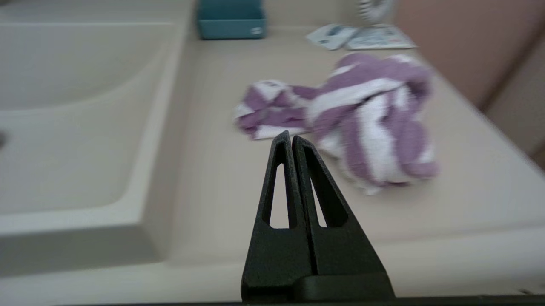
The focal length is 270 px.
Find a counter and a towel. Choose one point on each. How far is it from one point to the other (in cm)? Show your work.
Counter: pixel (221, 170), depth ≈ 28.6 cm
Towel: pixel (362, 114), depth ≈ 24.3 cm
Gap across the image ≈ 14.3 cm
Depth gap = 28.6 - 24.3 = 4.3 cm
Distance = √(gap across the image² + depth gap²) = √(14.3² + 4.3²) = 14.9 cm
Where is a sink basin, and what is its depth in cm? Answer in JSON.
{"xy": [64, 127], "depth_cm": 37.8}
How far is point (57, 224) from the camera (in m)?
0.175
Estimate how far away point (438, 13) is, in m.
0.521
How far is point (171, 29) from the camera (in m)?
0.375
